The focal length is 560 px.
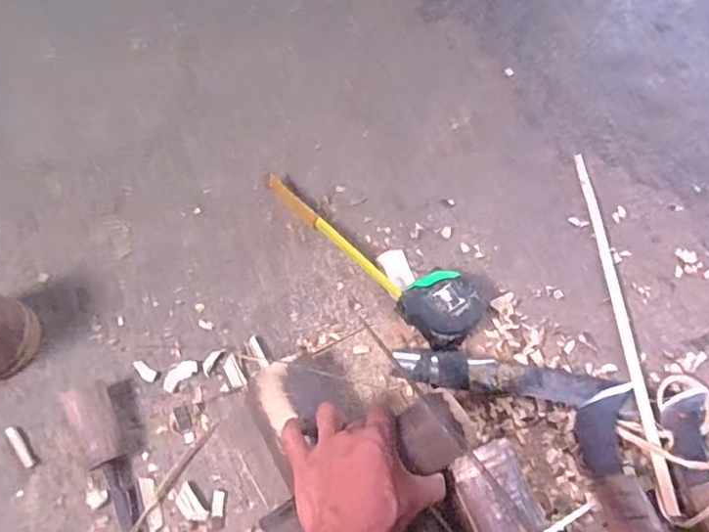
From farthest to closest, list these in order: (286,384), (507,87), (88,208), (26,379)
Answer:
(507,87), (88,208), (26,379), (286,384)

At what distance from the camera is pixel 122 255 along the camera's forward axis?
2.208 feet

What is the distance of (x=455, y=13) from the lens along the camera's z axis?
2.719ft

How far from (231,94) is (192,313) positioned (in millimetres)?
312

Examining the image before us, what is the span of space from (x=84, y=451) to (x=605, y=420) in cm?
52.5

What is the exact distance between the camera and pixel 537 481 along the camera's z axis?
55.2 centimetres

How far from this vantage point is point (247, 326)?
2.081 feet

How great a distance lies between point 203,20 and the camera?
32.34 inches

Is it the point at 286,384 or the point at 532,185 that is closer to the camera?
the point at 286,384

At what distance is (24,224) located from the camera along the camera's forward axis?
0.694m

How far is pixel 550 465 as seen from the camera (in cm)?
55.9

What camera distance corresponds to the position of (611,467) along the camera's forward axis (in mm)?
548

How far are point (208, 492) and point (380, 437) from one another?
210 mm

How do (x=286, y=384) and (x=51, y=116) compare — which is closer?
(x=286, y=384)

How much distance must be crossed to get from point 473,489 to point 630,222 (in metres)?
0.390

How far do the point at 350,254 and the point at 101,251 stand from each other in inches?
11.58

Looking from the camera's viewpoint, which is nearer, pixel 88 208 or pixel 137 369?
pixel 137 369

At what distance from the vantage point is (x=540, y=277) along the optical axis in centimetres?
65.2

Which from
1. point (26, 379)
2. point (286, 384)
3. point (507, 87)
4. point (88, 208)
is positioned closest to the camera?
point (286, 384)

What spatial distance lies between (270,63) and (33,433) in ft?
1.762

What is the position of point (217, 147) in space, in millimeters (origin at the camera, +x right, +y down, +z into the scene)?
(-176, -154, 734)

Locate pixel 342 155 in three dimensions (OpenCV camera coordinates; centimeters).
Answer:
(-1.5, -14.3, 72.9)

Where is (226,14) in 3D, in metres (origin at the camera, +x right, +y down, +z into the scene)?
(-0.185, -0.365, 0.822)
